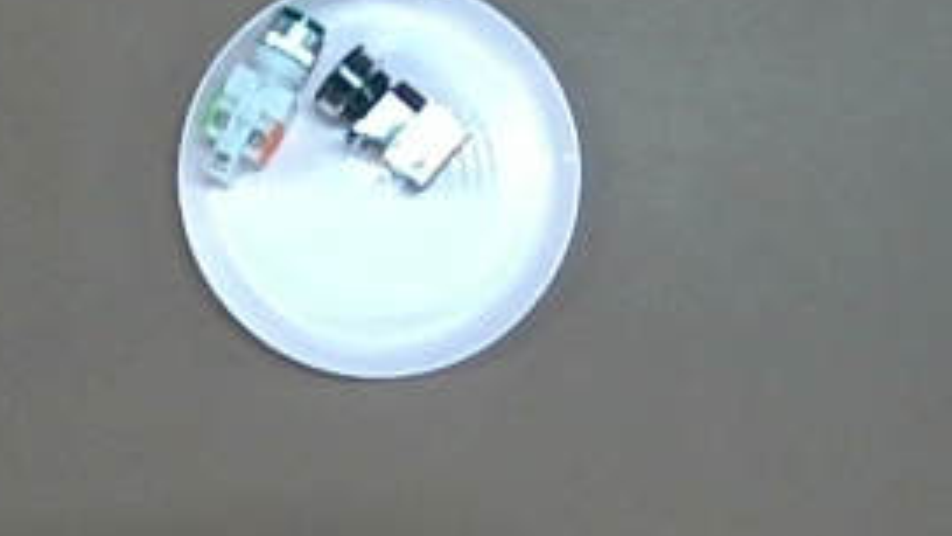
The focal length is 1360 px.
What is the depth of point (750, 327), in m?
0.64
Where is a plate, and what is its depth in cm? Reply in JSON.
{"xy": [376, 278], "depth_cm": 63.8}
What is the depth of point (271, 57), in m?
0.61
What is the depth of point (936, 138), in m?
0.63
